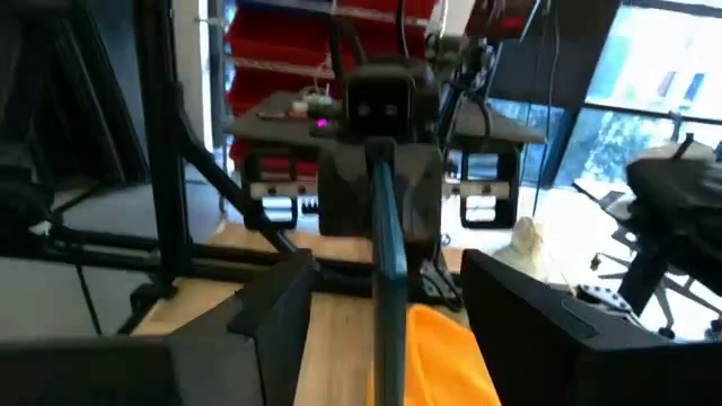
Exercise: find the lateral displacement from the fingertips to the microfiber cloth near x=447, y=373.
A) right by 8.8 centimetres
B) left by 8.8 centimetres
A
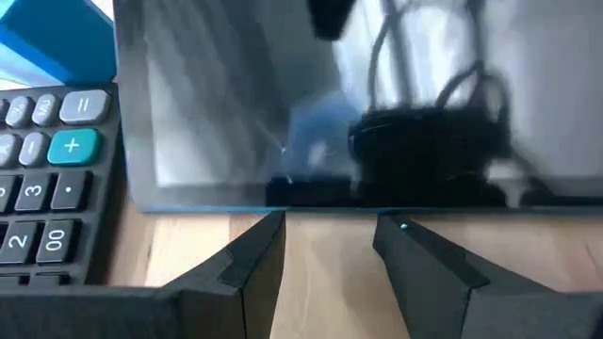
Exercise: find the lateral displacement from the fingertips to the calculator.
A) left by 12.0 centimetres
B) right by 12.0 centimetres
A
